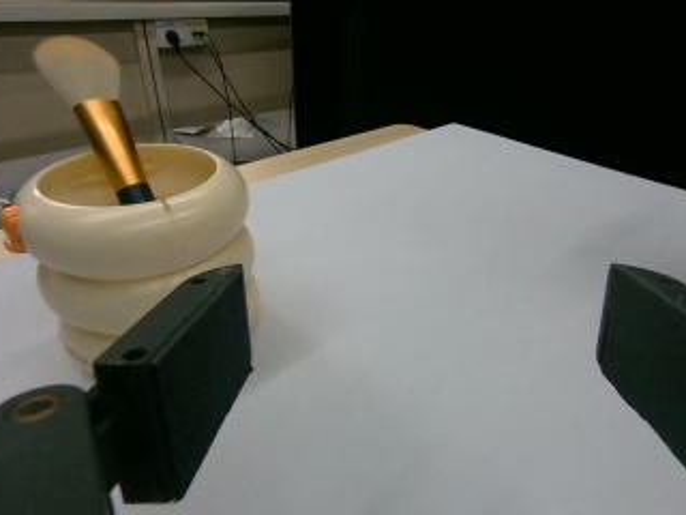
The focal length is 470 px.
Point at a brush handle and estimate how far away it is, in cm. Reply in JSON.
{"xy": [99, 112], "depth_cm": 22.5}
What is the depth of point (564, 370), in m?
0.267
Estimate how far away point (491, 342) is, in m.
0.283
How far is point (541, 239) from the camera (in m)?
0.403
